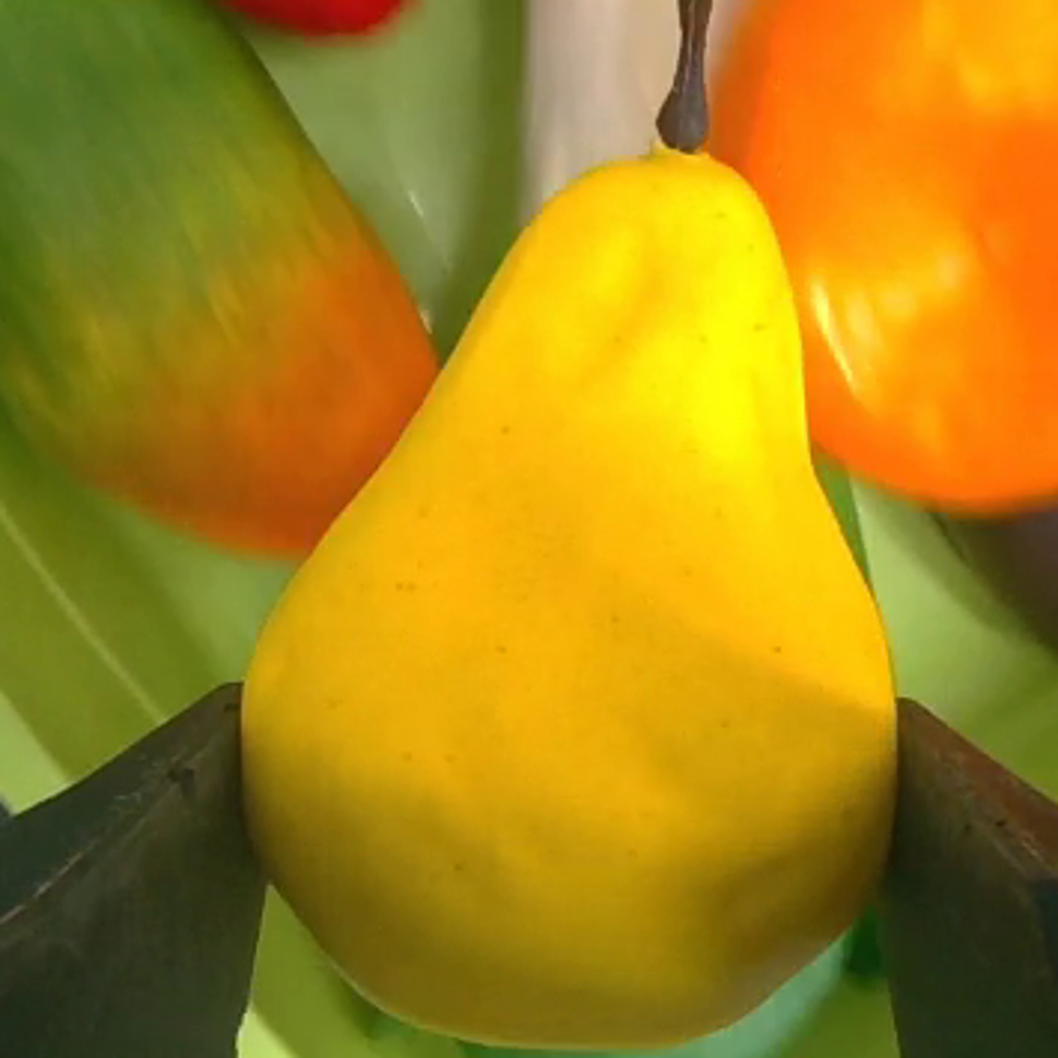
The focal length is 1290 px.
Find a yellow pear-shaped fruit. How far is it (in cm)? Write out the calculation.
Location: (573, 678)
Edge pixels: (462, 344), (653, 1046)
Apparent size = √((653 - 462)² + (1046 - 344)²) = 728 px
Real size ≈ 7.2 cm
Distance from the camera = focal length × real size / apparent size = 1290 × 7.2 / 728 = 12.8 cm
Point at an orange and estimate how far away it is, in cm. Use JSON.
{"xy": [996, 126], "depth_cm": 15.3}
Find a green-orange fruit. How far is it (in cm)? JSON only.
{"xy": [49, 114], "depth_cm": 17.4}
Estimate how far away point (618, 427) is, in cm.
12.1
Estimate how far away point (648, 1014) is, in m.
0.126
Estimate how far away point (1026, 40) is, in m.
0.150
